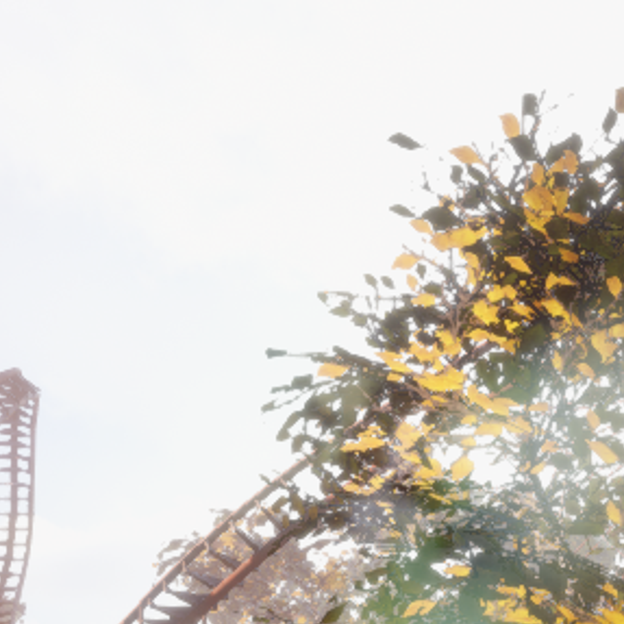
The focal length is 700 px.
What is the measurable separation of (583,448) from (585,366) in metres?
0.59

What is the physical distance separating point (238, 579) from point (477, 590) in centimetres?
1797

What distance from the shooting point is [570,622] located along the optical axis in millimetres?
5928

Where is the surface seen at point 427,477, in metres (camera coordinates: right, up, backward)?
(0.98, -1.40, -5.60)

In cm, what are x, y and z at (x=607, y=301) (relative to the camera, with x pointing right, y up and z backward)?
(212, 5, -491)

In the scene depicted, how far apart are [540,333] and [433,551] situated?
2.57 metres

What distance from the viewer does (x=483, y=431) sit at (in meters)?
5.10

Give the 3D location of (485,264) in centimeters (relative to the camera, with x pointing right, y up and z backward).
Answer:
(129, 30, -515)

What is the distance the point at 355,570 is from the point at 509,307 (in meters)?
71.0

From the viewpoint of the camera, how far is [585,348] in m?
4.73

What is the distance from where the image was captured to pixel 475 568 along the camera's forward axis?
291 centimetres

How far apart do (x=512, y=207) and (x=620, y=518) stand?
2359mm

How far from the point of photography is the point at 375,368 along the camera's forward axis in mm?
4980

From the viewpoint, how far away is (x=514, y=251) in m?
5.20

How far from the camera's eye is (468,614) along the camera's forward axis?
8.80 ft

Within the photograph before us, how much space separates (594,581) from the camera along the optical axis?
9.56ft

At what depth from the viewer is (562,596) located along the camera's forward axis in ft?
9.76
